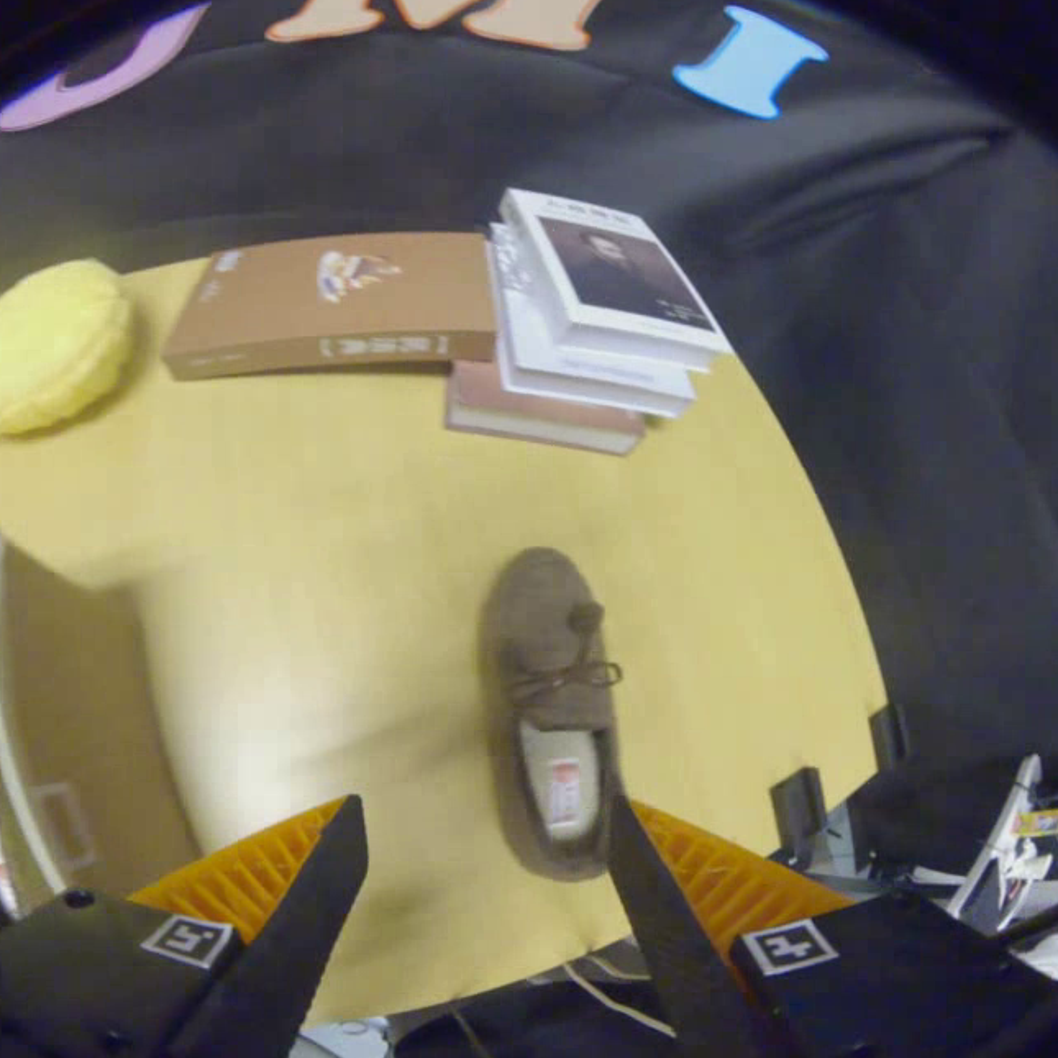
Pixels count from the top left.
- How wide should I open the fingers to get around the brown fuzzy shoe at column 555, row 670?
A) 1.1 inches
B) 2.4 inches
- B
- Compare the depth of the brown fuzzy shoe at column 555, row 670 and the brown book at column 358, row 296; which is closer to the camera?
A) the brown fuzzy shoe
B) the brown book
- A
